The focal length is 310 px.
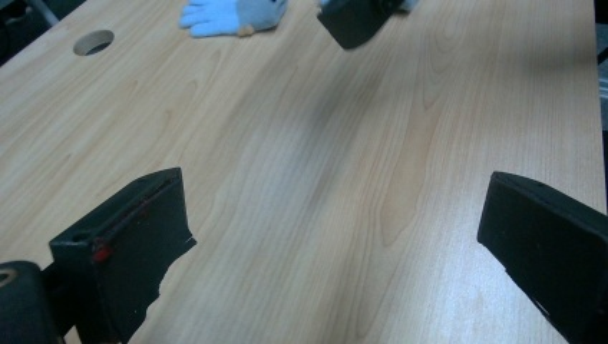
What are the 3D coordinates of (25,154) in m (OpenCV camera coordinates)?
(-0.259, -0.017, 0.287)

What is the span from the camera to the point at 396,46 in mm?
311

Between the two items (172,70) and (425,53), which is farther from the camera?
(172,70)

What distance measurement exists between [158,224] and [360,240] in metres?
0.16

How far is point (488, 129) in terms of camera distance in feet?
0.81

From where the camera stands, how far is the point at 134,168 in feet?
0.86

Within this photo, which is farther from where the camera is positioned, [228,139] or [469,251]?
[228,139]

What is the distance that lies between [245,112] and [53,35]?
1.028 ft

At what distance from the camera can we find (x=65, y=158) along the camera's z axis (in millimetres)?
278

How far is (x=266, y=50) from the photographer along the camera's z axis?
0.33 meters

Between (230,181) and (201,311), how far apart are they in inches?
3.76

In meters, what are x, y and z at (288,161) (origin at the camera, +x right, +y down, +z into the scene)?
(-0.012, -0.009, 0.250)

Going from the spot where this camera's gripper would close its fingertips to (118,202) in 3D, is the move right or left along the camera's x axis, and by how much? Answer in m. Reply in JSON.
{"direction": "left", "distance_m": 0.047}

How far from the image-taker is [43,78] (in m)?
0.35

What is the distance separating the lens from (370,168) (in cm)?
23.9

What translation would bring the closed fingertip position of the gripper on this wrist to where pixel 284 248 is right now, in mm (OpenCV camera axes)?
(-23, 45, 99)

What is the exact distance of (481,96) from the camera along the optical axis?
26.6cm

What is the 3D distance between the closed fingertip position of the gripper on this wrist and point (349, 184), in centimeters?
12.3

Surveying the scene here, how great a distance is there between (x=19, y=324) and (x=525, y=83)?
0.34 meters

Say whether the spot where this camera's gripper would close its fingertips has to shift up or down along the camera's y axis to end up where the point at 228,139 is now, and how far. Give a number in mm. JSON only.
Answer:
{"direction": "up", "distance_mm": 36}

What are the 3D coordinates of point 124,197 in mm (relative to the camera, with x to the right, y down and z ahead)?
(-38, 5, 65)

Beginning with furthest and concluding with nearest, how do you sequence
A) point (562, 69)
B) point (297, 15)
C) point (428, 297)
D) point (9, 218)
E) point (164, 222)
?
point (297, 15) → point (562, 69) → point (9, 218) → point (428, 297) → point (164, 222)

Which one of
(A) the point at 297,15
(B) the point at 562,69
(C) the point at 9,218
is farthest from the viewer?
(A) the point at 297,15

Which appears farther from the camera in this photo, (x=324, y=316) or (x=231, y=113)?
(x=231, y=113)

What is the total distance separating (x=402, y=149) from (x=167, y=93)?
23.2cm

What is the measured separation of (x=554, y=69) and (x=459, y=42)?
0.08m

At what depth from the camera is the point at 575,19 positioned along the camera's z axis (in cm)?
30.8
